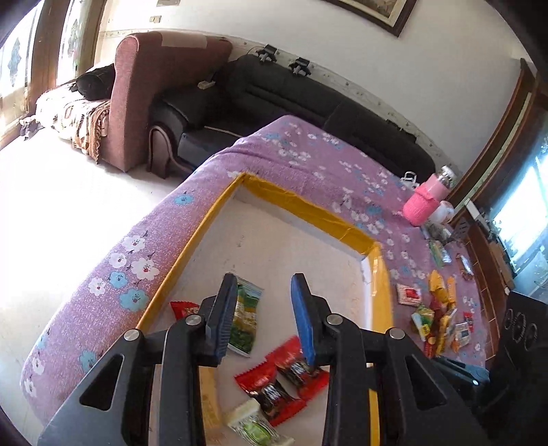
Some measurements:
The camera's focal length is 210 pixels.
Depth reading at the point at (203, 180)? Give it in millimeters. Just the number.
275
Tell me the distance from the viewpoint to the point at (245, 224). Give it in millimeters. Just the number.
253
Is it the case that the point at (377, 267) is closer to the camera than the point at (306, 402)?
no
Please tell me the depth of the point at (282, 182) as seen from the camera. Give it in millimeters. Just the number.
343
camera to the point at (417, 315) distance pls
Give it in millimeters. Just the number.
233
